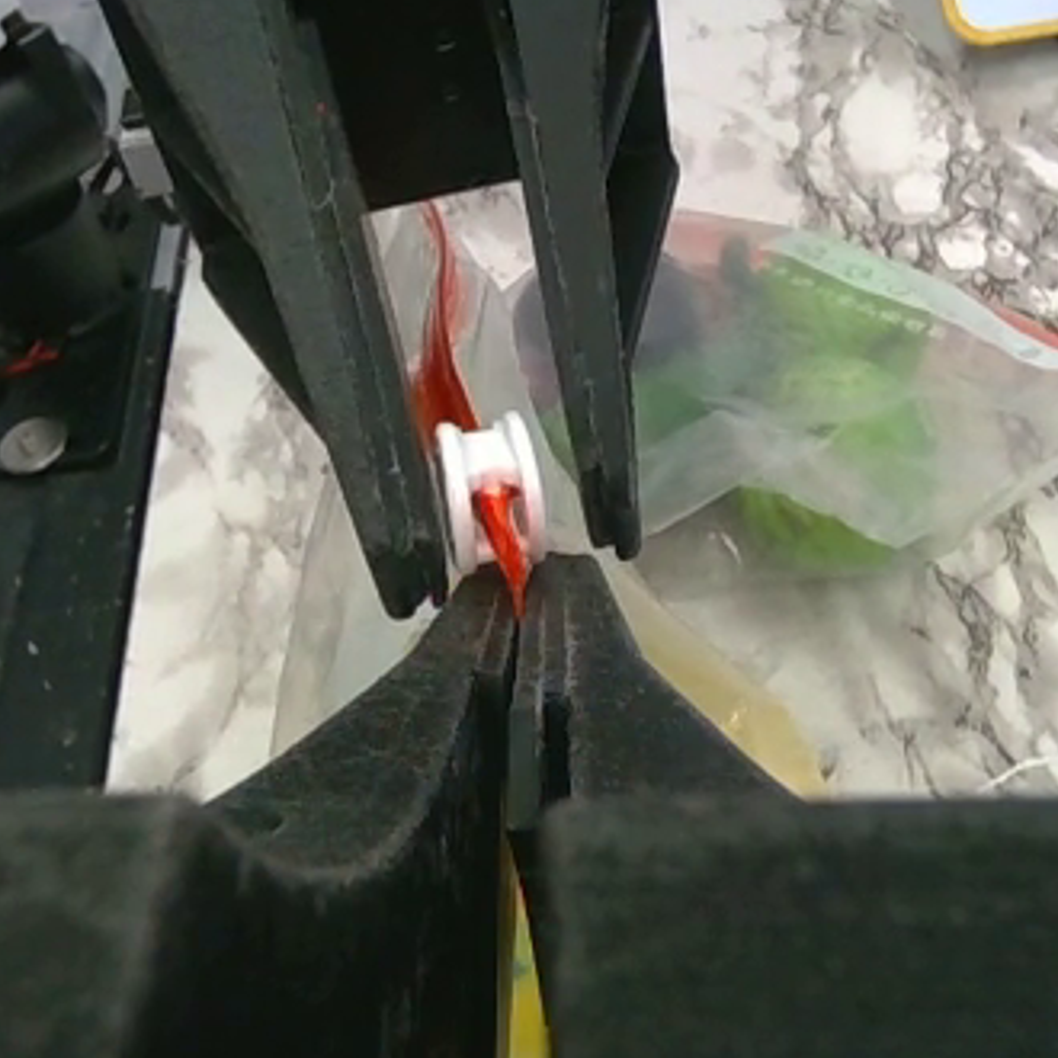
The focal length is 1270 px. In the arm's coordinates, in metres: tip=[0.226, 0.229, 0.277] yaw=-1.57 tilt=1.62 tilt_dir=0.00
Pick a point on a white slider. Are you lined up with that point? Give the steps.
White slider: pixel (479, 460)
Spot straight below the gripper: (531, 571)
Offset right in the image: about -0.004 m
Offset up in the image: about 0.005 m
Image right, in the arm's axes = (cos(yaw), sin(yaw)) = (cos(-1.57), sin(-1.57)) = (0.001, -1.000)
Image up, in the arm's axes = (-sin(yaw), cos(yaw)) = (1.000, 0.001)
Move = offset right * image right + offset up * image up = -0.004 * (0.001, -1.000) + 0.005 * (1.000, 0.001) = (0.005, 0.004) m
Goal = tip + move = (0.226, 0.229) + (0.005, 0.004) = (0.231, 0.233) m
Distance to move = sqrt(0.005^2 + 0.004^2) = 0.006 m
Lined up (within 0.02 m)? 0.006 < 0.02, so yes
